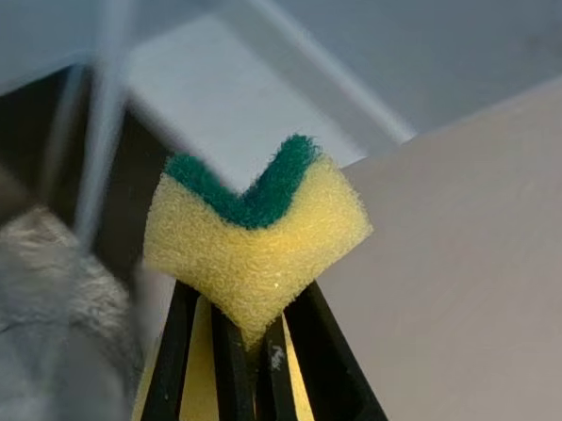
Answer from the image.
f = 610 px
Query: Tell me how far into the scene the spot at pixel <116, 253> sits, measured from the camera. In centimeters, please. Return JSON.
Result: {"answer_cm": 66.3}
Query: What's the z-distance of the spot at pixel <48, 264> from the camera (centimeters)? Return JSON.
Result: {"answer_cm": 66.2}
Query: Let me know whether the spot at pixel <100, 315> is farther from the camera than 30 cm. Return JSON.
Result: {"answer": true}
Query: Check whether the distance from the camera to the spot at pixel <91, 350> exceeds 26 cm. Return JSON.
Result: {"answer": true}
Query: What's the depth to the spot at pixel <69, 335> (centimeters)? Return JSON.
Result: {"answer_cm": 63.0}
